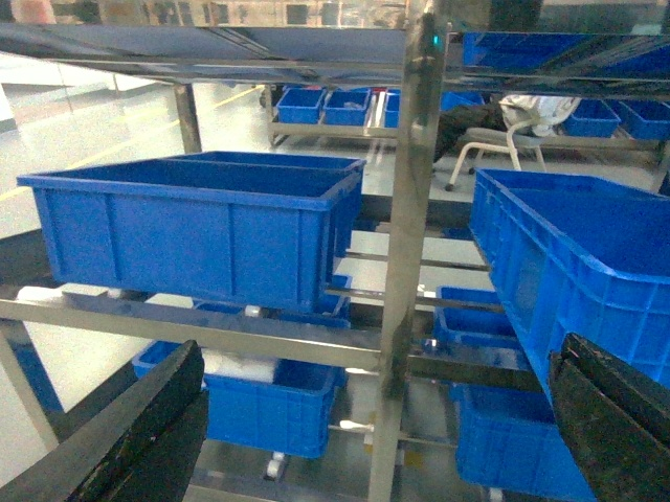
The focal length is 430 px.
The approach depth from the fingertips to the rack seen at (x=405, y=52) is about 13.8 inches.
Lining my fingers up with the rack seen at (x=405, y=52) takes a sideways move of 1.9 inches right.
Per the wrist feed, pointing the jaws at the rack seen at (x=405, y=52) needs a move up.
